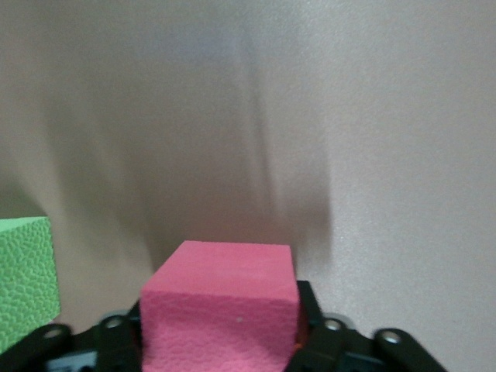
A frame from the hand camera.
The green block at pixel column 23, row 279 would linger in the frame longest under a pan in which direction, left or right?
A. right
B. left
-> B
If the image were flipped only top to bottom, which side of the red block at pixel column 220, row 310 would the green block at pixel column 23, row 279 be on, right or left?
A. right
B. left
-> B
